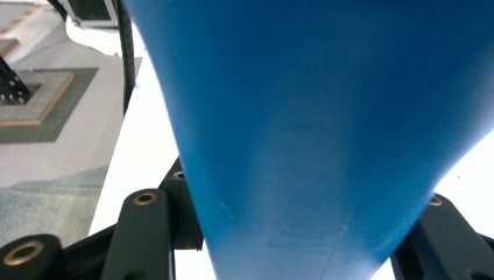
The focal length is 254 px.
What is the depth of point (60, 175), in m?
1.039
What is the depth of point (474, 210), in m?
0.192
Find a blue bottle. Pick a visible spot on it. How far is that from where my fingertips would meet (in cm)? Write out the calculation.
Where the fingertips would meet: at (266, 154), depth ≈ 11.2 cm
Blue bottle: at (314, 117), depth ≈ 4.0 cm
Ahead = object depth - fingertip depth = 4.0 - 11.2 = -7.2 cm
Right of the fingertips ≈ 0.2 cm
Down from the fingertips ≈ -1.0 cm
Straight-line distance = sqrt(ahead^2 + right^2 + down^2) = sqrt((-7.2)^2 + 0.2^2 + (-1.0)^2) = 7.3 cm
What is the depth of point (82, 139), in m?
1.180
